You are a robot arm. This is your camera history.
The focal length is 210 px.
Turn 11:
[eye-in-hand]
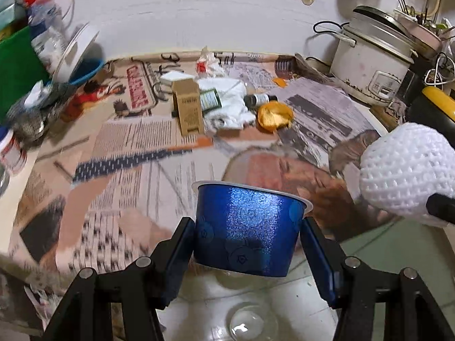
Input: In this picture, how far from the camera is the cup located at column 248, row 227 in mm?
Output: 95
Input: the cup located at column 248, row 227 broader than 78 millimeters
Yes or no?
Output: no
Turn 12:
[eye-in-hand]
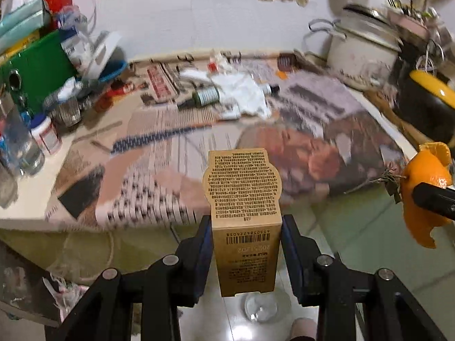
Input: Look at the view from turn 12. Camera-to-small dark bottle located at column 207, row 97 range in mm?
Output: 422
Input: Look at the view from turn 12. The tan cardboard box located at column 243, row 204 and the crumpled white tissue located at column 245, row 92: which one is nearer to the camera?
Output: tan cardboard box
